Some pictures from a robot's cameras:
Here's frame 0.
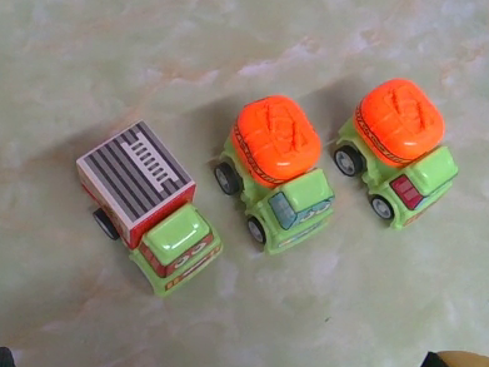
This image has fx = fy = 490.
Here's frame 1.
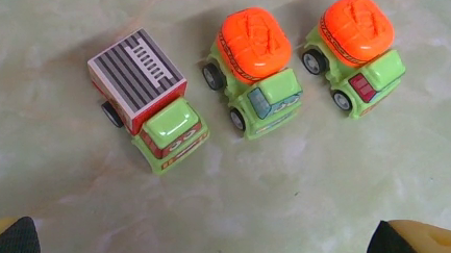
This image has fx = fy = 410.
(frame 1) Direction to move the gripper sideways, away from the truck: right.
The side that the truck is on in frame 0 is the left.
